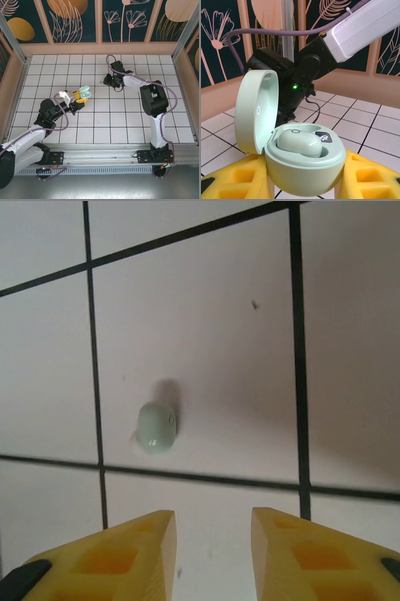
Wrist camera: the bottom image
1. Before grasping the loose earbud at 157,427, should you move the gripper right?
no
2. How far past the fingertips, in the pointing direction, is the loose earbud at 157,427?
about 0.047 meters
